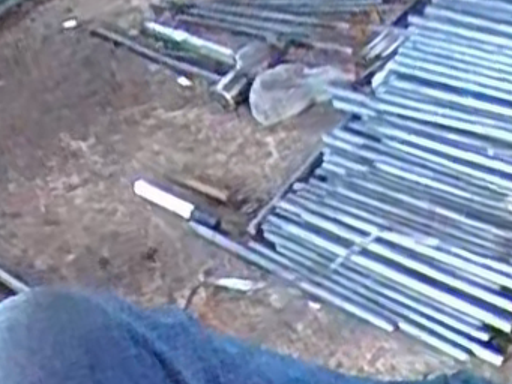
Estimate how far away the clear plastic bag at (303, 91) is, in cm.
125.8
